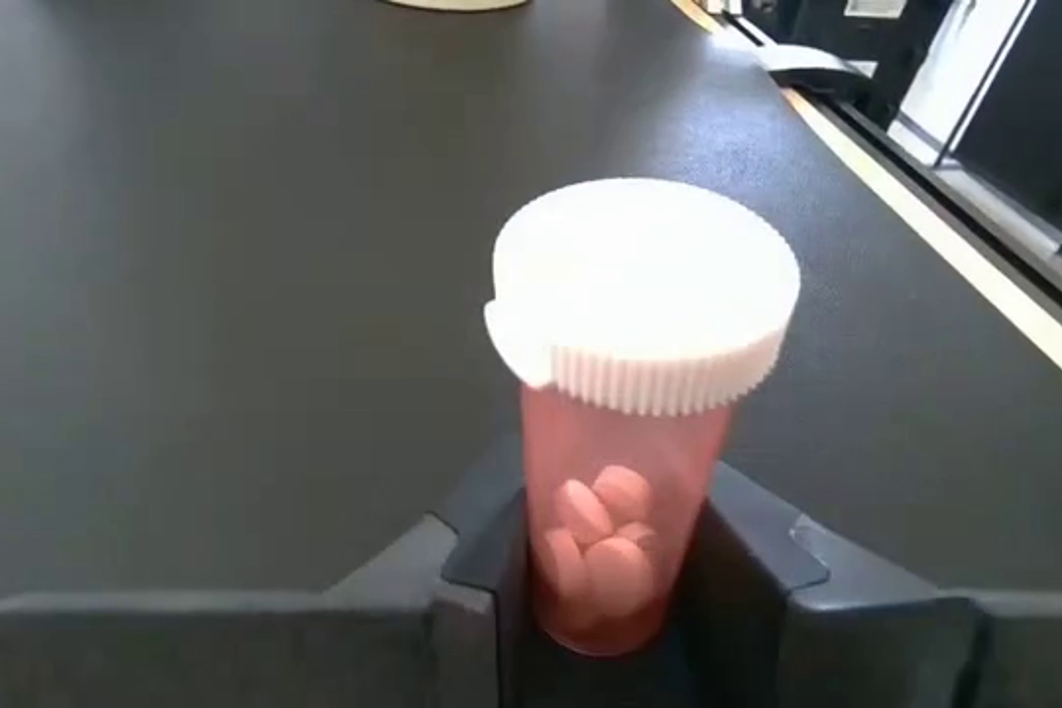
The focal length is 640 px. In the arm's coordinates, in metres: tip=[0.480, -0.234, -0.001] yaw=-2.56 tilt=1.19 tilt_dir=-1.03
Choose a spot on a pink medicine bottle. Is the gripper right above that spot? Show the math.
Pink medicine bottle: at (620, 472)
Where the gripper would land: (591, 471)
Gap right in the image: about -0.006 m (as if seen from straight overhead; perspective puts the point's pixel right of the landing spot)
Gap up in the image: about -0.031 m
Image right, in the arm's axes = (cos(yaw), sin(yaw)) = (cos(-2.56), sin(-2.56)) = (-0.836, -0.549)
Image up, in the arm's axes = (-sin(yaw), cos(yaw)) = (0.549, -0.836)
Move = gap right * image right + gap up * image up = -0.006 * (-0.836, -0.549) + (-0.031) * (0.549, -0.836) = (-0.012, 0.029) m
New position = tip + move = (0.480, -0.234) + (-0.012, 0.029) = (0.468, -0.205) m
Distance to move = sqrt((-0.012)^2 + 0.029^2) = 0.031 m
Lined up (within 0.02 m)? 0.031 >= 0.02, so no
